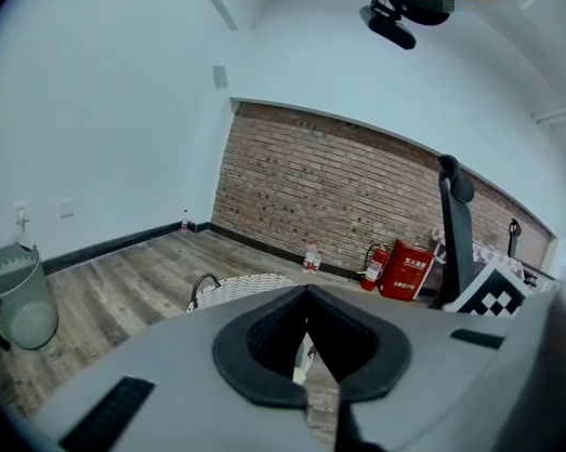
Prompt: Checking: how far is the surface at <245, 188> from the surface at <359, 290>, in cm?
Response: 140.0 centimeters

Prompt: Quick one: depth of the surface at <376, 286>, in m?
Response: 1.340 meters

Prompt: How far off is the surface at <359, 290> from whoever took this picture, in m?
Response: 1.289 meters

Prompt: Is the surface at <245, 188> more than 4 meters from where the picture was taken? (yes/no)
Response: No

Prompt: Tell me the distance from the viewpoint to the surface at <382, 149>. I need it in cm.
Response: 115.0 centimeters

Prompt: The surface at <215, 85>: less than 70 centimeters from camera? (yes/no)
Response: No

